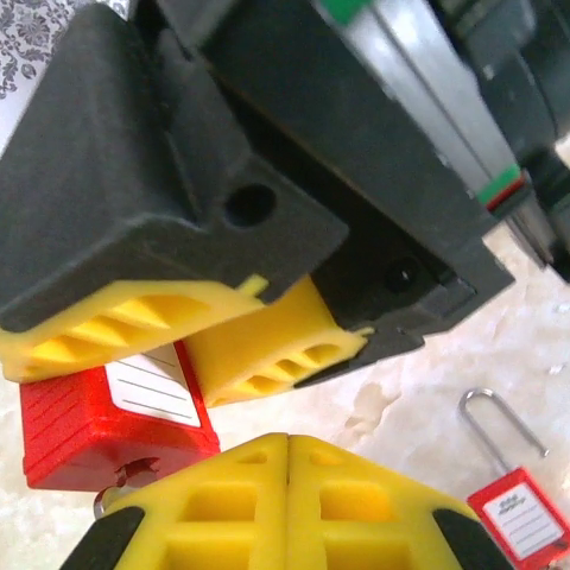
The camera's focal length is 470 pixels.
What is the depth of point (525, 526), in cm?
25.0
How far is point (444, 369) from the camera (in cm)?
33.9
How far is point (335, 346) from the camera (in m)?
0.092
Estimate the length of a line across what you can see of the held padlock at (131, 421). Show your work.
Actual size ≈ 3.9 cm
Opposite edges: (24, 450), (203, 402)
Size in pixels = sqrt((203 - 24)^2 + (450 - 402)^2) = 185 px
